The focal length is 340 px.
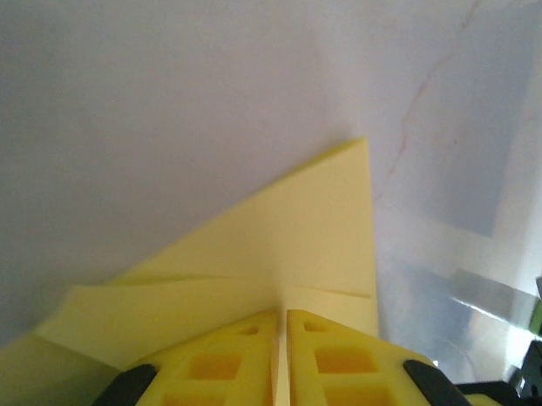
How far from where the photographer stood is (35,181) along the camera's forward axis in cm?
5.0

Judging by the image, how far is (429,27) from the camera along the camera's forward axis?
108mm

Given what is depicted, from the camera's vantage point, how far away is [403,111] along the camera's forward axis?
11.0 centimetres

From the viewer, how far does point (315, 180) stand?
0.09 m

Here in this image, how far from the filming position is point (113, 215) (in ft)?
0.19

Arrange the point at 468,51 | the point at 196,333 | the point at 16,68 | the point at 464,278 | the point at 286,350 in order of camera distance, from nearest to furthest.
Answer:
the point at 16,68
the point at 196,333
the point at 286,350
the point at 468,51
the point at 464,278

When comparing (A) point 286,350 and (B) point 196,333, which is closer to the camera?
(B) point 196,333

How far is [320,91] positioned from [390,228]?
64 millimetres

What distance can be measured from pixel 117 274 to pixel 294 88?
5.4cm

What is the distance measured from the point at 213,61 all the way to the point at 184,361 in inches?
2.26

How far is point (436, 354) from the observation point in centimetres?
20.5

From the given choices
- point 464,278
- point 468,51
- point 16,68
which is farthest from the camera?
point 464,278

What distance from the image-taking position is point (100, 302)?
2.40 inches

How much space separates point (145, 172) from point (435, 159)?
0.12 meters

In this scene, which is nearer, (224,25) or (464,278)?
(224,25)

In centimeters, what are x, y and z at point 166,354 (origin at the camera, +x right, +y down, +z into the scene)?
(-2.1, 3.0, 6.8)

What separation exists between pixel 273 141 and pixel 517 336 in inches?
18.32

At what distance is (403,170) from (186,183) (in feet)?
0.27

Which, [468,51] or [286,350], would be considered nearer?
[286,350]

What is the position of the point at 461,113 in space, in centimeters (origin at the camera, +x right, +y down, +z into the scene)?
(7.9, -3.7, 14.0)

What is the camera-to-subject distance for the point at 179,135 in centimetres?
6.3

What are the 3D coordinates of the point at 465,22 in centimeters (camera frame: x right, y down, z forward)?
(7.1, -6.6, 12.3)

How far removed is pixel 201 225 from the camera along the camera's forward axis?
7.1 centimetres
